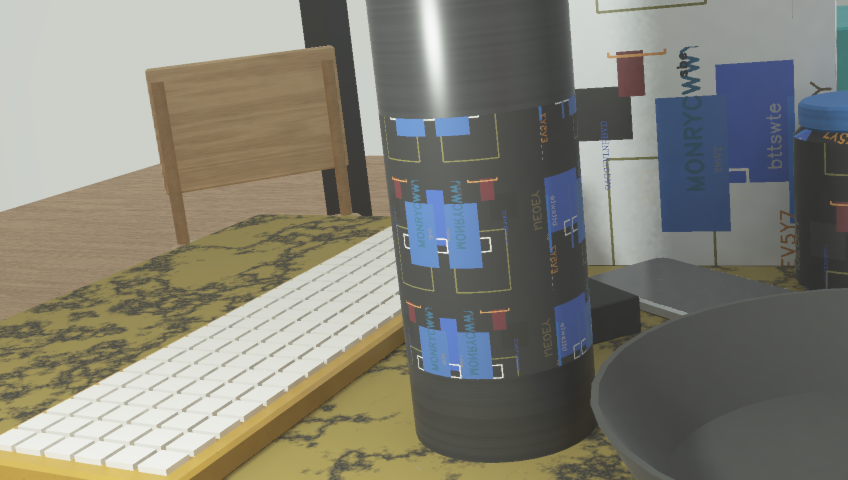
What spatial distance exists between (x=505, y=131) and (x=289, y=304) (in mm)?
286

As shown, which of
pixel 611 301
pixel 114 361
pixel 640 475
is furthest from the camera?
pixel 114 361

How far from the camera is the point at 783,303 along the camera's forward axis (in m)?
0.51

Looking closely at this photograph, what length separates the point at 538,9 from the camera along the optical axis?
1.422 ft

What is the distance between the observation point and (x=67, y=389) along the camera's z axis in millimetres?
623

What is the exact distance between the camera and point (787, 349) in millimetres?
506

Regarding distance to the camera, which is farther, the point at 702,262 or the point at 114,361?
the point at 702,262

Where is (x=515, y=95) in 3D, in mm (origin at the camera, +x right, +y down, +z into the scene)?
(37, -59, 435)

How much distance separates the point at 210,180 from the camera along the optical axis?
7.793 ft

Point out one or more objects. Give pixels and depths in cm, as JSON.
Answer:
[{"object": "keyboard", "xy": [223, 381], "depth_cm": 56.3}]

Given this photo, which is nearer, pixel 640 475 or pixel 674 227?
pixel 640 475

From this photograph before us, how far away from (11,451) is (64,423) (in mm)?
29

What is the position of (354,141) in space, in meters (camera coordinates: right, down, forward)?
(-0.224, -0.318, 3.434)

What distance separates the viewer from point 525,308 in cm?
45.6

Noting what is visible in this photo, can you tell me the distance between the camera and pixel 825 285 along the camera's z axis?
0.63 m

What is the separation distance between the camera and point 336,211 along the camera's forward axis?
11.336ft

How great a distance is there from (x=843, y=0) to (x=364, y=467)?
4.68 metres

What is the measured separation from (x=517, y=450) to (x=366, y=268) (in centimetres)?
29.7
